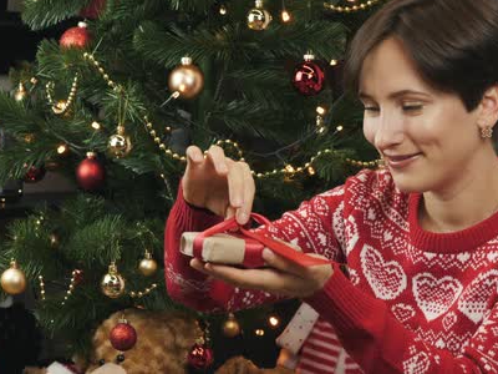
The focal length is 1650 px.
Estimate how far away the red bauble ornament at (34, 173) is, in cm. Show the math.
Endpoints: (24, 174), (45, 174)
Real size ≈ 3.5 cm
Size in the image = 45 − 24 = 21 px
Depth = focal length × real size ÷ size in the image = 1650 × 3.5 ÷ 21 = 275.0 cm
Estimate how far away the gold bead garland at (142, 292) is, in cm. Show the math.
Endpoints: (128, 295), (157, 285)
Real size ≈ 5.0 cm
Size in the image = √((157 − 128)² + (295 − 285)²) = 31 px
Depth = focal length × real size ÷ size in the image = 1650 × 5.0 ÷ 31 = 266.1 cm
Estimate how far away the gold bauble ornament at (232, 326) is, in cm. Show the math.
Endpoints: (231, 313), (231, 337)
Real size ≈ 4.1 cm
Size in the image = 337 − 313 = 24 px
Depth = focal length × real size ÷ size in the image = 1650 × 4.1 ÷ 24 = 281.9 cm
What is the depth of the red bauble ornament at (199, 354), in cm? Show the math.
Endpoints: (200, 343), (200, 369)
Real size ≈ 4.3 cm
Size in the image = 369 − 343 = 26 px
Depth = focal length × real size ÷ size in the image = 1650 × 4.3 ÷ 26 = 272.9 cm
